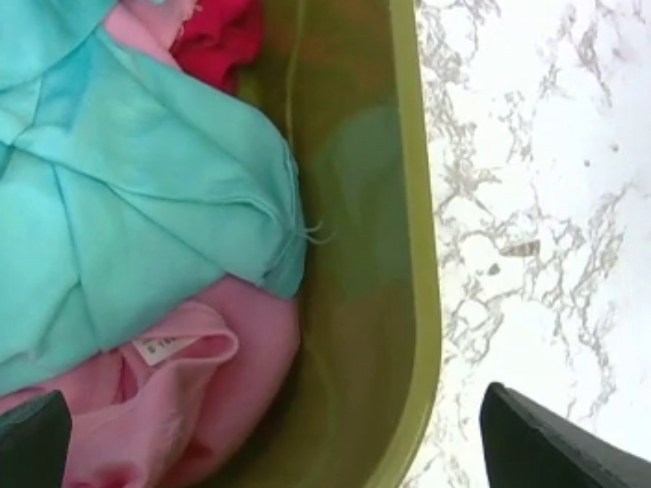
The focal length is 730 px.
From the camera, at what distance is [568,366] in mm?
405

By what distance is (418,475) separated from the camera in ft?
1.199

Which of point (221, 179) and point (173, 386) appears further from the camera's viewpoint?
point (221, 179)

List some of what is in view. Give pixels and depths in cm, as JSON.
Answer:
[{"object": "olive tub", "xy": [395, 353], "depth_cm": 21.7}, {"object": "teal t-shirt", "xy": [49, 184], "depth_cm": 26.0}, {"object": "pink t-shirt", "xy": [186, 407], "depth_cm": 26.0}]

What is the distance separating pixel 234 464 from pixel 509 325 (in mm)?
189

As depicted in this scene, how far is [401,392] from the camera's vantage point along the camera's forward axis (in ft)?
0.683

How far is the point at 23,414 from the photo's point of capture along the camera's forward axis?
0.405 ft

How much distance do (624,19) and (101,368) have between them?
15.21 inches

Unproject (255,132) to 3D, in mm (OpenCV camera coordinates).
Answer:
(-28, -44, 293)

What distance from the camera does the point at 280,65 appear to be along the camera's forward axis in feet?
1.041

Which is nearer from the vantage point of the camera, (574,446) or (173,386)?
(574,446)

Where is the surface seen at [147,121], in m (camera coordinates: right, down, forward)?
(-0.068, -0.046, 0.279)

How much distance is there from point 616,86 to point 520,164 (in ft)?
0.290

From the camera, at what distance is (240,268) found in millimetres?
276

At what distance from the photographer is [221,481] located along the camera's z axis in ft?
0.885

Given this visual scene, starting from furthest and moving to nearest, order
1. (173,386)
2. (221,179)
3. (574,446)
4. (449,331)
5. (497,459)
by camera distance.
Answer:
(449,331) > (221,179) > (173,386) > (497,459) > (574,446)

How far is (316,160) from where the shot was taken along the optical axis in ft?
0.935

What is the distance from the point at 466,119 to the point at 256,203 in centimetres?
19.2
